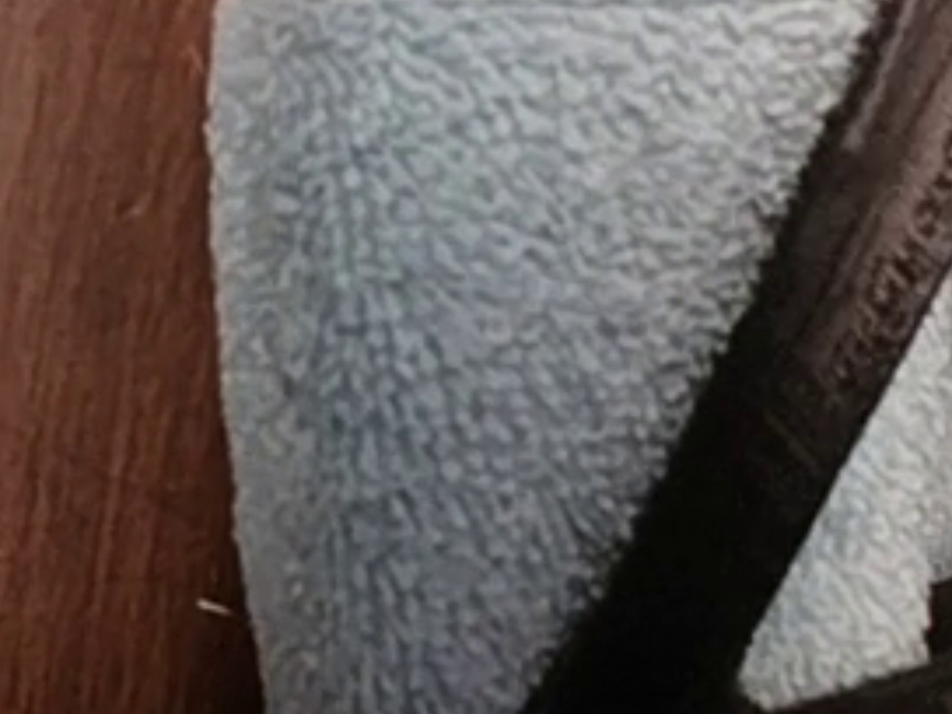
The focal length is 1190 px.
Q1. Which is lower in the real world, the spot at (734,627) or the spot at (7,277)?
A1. the spot at (7,277)

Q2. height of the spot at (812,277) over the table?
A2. 1.8 inches

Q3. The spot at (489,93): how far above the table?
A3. 1.3 inches

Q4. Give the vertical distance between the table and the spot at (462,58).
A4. 1.3 inches

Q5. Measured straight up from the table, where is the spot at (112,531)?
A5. 0.0 inches

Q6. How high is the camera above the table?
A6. 4.1 inches

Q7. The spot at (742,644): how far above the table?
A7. 1.5 inches

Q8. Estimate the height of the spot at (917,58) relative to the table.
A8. 2.0 inches

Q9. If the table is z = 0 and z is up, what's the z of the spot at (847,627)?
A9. 1.5 inches

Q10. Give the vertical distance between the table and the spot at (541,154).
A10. 1.4 inches

